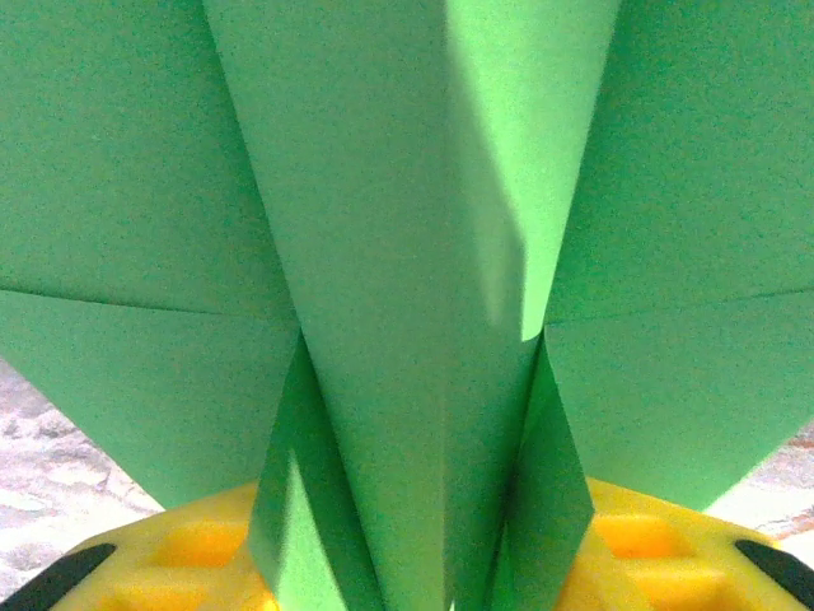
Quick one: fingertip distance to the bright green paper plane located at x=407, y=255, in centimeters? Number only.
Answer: 5.3
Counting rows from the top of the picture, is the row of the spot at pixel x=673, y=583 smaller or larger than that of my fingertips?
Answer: larger
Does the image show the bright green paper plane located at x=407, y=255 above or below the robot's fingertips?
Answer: above
